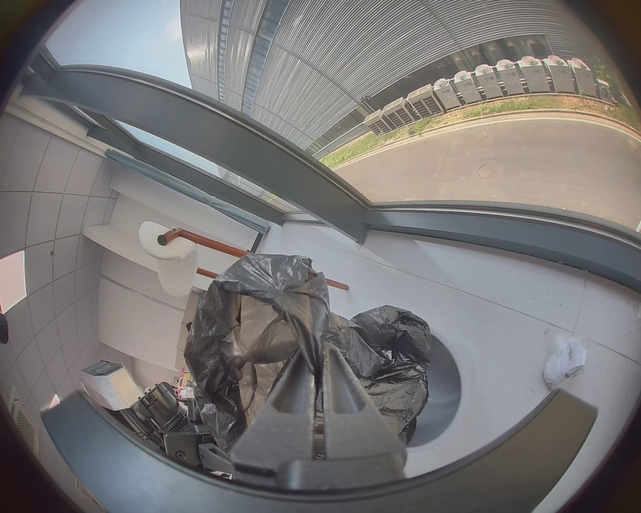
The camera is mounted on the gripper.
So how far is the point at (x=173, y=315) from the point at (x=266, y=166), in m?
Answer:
distance from the point at (x=173, y=315) to the point at (x=266, y=166) is roughly 3.974 m
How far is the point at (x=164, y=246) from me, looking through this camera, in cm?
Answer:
The z-distance from the camera to the point at (x=164, y=246) is 34.7 cm.
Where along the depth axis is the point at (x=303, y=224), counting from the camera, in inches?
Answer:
Looking through the camera, the point at (x=303, y=224) is about 60.5 in away.
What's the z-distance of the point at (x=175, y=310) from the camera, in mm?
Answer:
The point at (x=175, y=310) lies at roughly 2878 mm from the camera.
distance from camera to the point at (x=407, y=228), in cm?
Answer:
Measured from the camera, the point at (x=407, y=228) is 56.7 cm away.
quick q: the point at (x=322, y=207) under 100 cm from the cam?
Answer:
Yes
